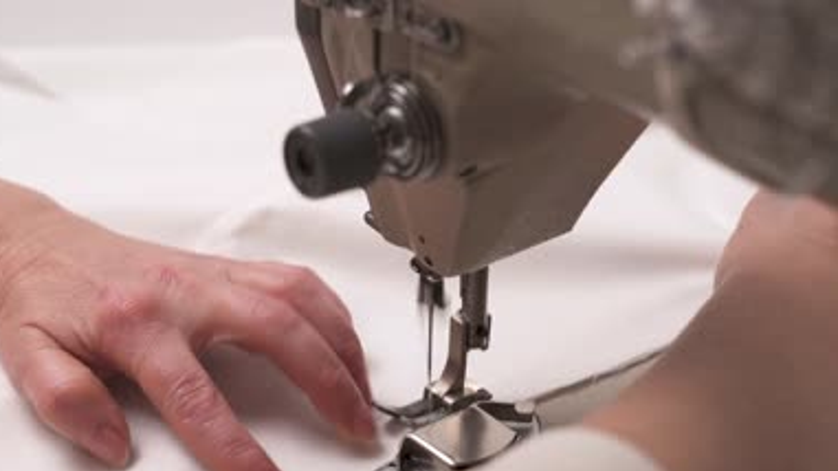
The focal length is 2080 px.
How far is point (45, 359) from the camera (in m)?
0.661
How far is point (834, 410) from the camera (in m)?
0.554
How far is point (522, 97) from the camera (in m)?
0.569
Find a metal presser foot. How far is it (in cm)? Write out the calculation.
Pixel: (458, 351)
Opposite edges: (429, 423), (471, 274)
Size in the image = sqrt((471 - 429)**2 + (423 - 274)**2) = 155 px
Actual size ~ 5.0 cm
Distance from the camera = focal length * actual size / size in the image = 2080 * 5.0 / 155 = 67.1 cm
